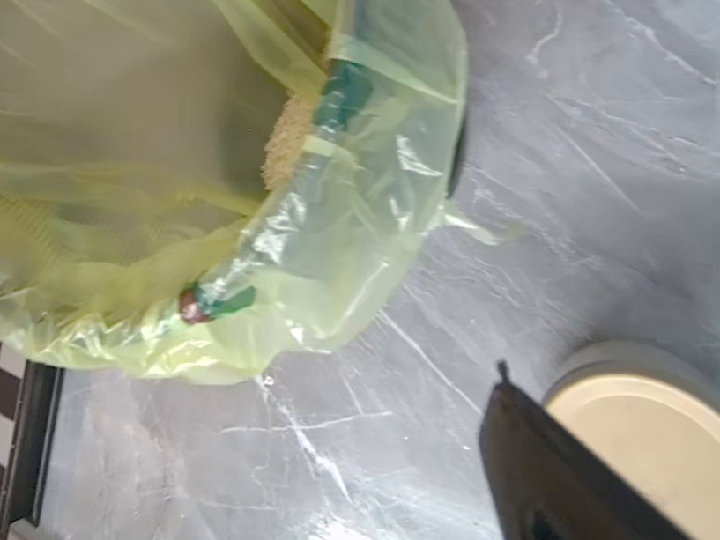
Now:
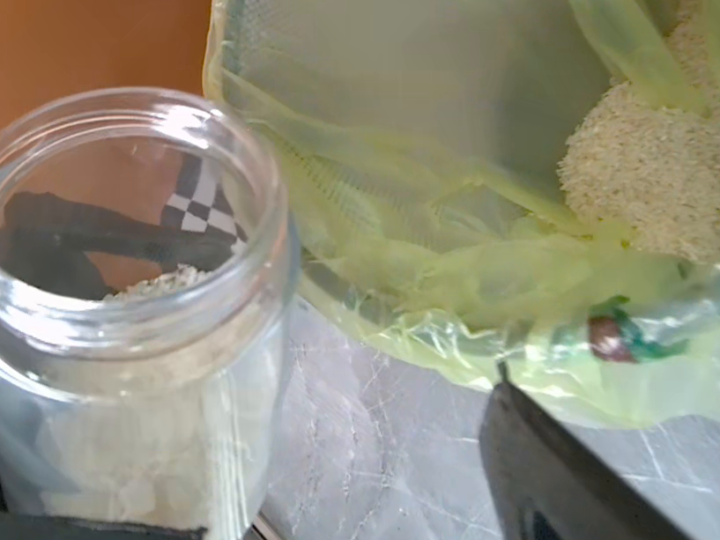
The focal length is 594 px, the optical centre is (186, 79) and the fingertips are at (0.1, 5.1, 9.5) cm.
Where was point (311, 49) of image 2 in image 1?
[18, 100]
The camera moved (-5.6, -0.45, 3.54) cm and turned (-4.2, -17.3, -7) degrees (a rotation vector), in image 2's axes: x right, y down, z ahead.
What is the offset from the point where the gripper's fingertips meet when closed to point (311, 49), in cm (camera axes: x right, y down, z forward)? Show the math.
Same point in image 1: (18, 100)
Lens distortion: small
Corrected for the turn = (18, 100) rotated by (4.2, 17.3, 7) degrees = (203, 47)
Disparity in x = 203 - 311 = -108 px
Pixels from centre = 203 - 186 = 17 px
Depth = (focal length × move right - pixels from centre × move ahead) / disparity = (594 × (-5.6) - 17 × 3.54) / (-108) = (-3326.4 - 60.18) / (-108) = -3386.58 / (-108) = 31.4 cm
Right of the camera = (x - centre x) × depth / focal length = (311 - 186) × 31.4 / 594 = 6.6 cm
Down from the camera = (y - centre y) × depth / focal length = (49 - 79) × 31.4 / 594 = -1.6 cm
From the fingertips = (right, down, depth) - fingertips = (6.6, -1.6, 31.4) - (0.1, 5.1, 9.5) = (6.5, -6.7, 21.9) cm
Would closing now pinch that exact spot? no
